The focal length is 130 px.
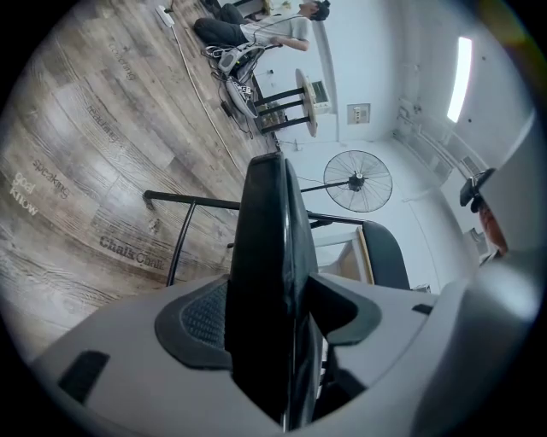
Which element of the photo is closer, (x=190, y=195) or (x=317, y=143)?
(x=190, y=195)

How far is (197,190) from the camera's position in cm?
51.5

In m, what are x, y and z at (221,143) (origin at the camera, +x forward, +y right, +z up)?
(0.705, -0.303, 0.433)

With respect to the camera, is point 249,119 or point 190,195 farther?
point 249,119

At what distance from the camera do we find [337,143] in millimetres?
2702

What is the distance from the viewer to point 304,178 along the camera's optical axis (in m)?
2.716

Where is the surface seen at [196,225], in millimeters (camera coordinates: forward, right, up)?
(494, -314, -47)

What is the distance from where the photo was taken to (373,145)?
249.6 cm

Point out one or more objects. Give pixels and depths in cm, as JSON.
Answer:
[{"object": "standing fan", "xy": [356, 181], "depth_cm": 129.8}]

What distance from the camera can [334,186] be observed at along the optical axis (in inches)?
55.77

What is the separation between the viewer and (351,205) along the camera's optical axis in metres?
1.406

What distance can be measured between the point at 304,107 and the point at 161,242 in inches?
100.19

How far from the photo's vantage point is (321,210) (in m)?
2.142

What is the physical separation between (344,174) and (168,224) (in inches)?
63.12

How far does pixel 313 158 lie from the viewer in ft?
9.749

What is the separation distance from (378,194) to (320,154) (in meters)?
2.139

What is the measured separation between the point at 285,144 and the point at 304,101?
128.0 centimetres
